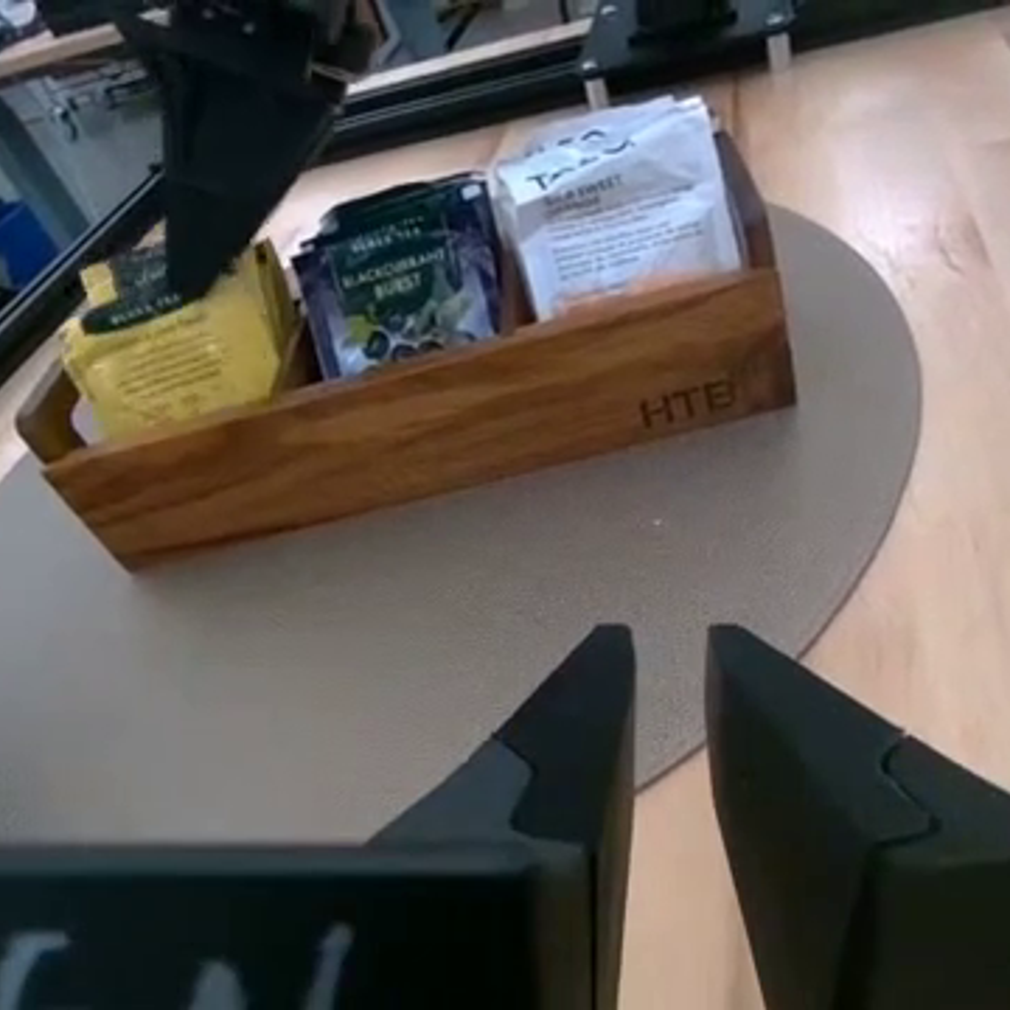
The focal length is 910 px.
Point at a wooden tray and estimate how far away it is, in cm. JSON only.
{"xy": [652, 366], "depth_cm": 27.6}
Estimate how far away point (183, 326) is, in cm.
28.1
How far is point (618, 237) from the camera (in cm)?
27.8
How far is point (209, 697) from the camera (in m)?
0.263
